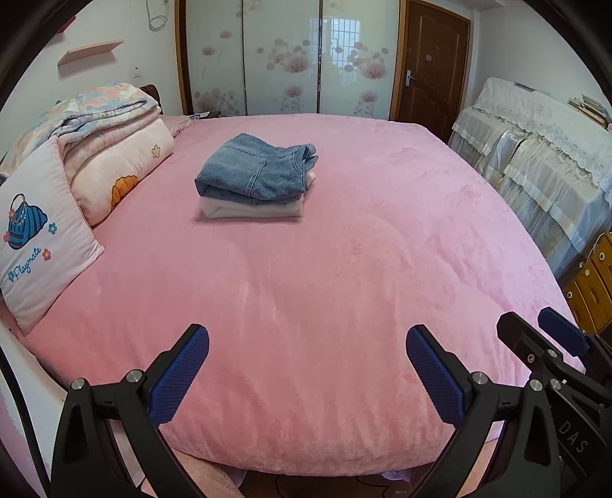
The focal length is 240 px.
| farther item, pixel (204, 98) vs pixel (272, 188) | pixel (204, 98) |
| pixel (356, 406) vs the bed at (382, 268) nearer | pixel (356, 406) |
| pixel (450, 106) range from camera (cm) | 221.3 |
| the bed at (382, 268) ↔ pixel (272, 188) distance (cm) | 32.2 |
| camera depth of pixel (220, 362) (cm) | 35.5 |
